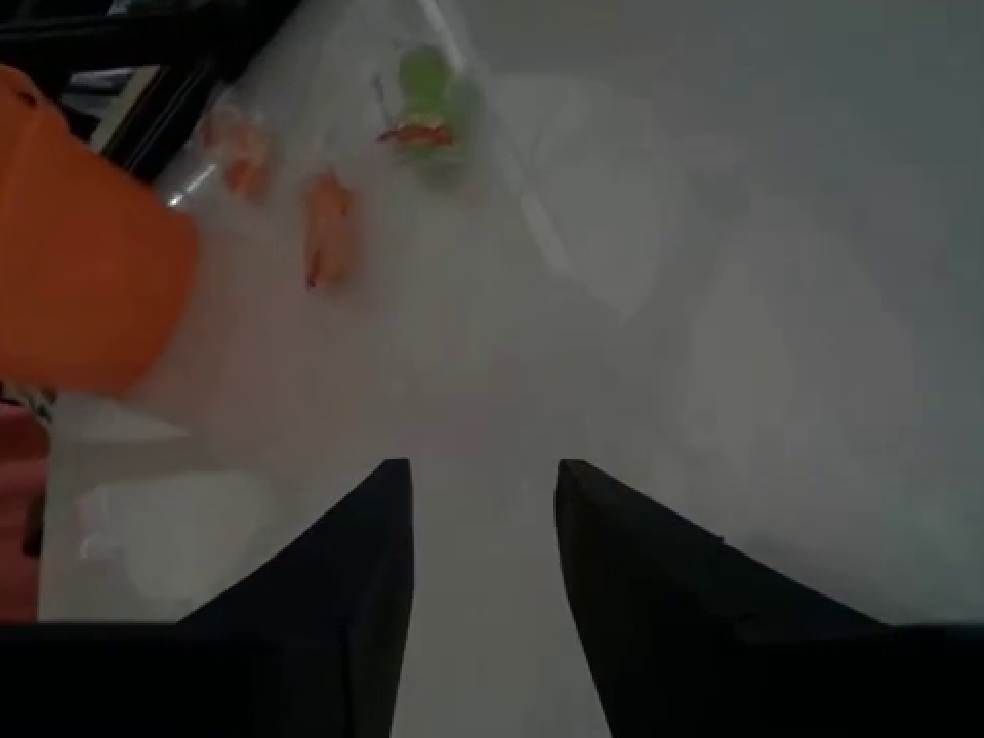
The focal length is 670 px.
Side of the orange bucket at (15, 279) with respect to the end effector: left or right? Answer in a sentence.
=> To line up with the orange bucket at (15, 279), the gripper must shift left.
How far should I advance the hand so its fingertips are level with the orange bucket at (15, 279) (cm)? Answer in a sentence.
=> The remaining forward travel before the fingers are even with the orange bucket at (15, 279) is 17.1 cm.
